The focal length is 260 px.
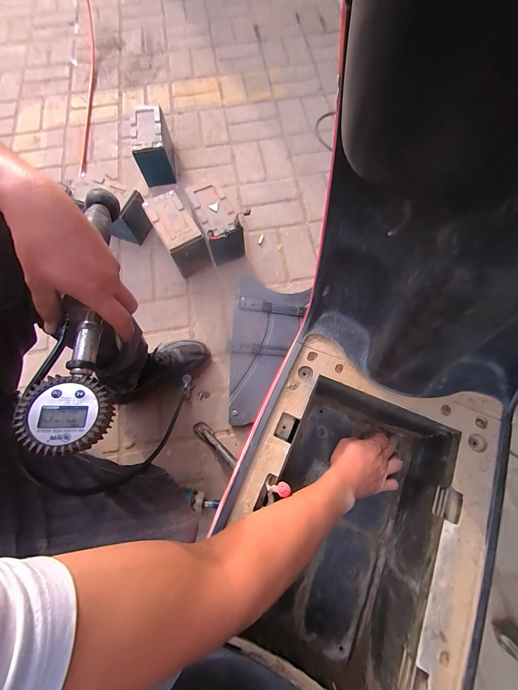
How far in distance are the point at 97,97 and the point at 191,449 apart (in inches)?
54.30

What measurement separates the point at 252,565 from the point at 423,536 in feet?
0.862

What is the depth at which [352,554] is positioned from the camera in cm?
43.9

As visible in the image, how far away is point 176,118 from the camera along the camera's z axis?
98.4cm

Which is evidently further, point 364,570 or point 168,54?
point 168,54

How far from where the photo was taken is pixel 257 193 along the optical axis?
2.848 feet

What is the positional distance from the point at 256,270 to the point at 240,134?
0.574 m

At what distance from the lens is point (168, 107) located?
1.010m

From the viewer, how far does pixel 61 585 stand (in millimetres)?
159

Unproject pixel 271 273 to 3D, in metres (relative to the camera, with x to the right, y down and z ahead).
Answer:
(0.037, -0.217, 0.796)

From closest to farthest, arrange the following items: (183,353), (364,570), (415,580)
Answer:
(415,580) → (364,570) → (183,353)

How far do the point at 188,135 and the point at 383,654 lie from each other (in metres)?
1.393

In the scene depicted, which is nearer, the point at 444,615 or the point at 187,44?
the point at 444,615

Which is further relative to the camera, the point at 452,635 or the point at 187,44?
the point at 187,44

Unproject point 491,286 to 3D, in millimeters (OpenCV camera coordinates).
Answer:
(183, -46, 205)

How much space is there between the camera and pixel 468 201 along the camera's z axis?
0.167 meters

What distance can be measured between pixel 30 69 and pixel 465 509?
1996 mm

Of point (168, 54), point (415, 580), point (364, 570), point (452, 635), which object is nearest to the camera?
point (452, 635)

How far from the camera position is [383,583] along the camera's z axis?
1.310 ft

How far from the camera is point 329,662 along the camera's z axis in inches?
15.25

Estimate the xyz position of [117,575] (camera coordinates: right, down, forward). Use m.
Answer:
(-0.100, 0.163, 0.184)

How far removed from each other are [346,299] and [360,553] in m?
0.425

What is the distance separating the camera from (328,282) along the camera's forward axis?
40.9 cm
